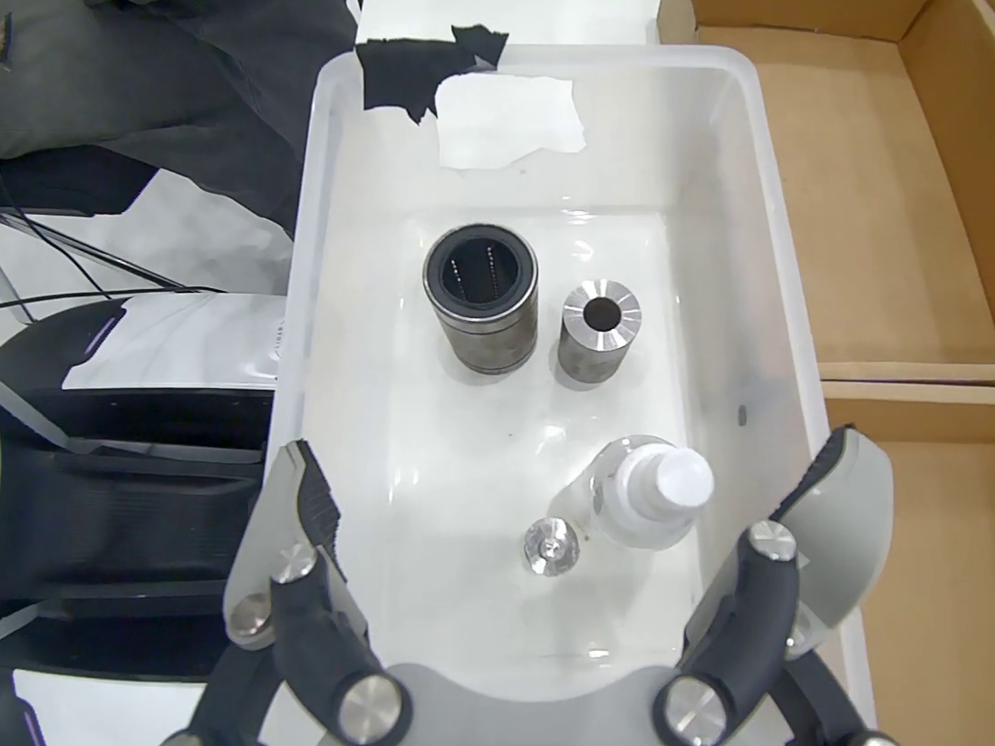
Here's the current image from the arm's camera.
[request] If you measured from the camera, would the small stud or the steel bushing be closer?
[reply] The small stud is nearer the lens.
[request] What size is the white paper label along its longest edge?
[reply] Estimated 72mm.
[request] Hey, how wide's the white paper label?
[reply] 44mm wide.
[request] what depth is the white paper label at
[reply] 216mm or so.
